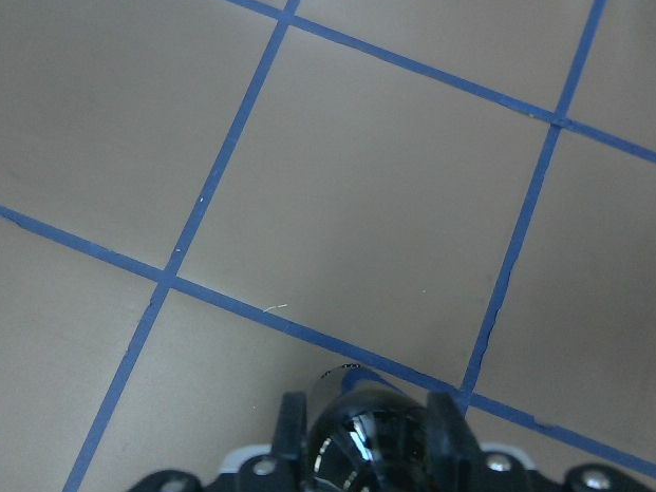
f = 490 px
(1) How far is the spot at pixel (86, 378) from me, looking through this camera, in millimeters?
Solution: Approx. 360 millimeters
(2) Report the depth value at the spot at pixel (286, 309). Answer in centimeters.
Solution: Approx. 37.3 centimeters
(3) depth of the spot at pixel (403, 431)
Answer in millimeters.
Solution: Approx. 217 millimeters
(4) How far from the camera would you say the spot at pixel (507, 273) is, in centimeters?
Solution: Approx. 38.2 centimeters
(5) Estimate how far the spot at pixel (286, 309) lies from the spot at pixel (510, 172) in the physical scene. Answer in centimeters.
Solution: Approx. 21.2 centimeters
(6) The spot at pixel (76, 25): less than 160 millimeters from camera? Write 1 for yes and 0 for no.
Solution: 0
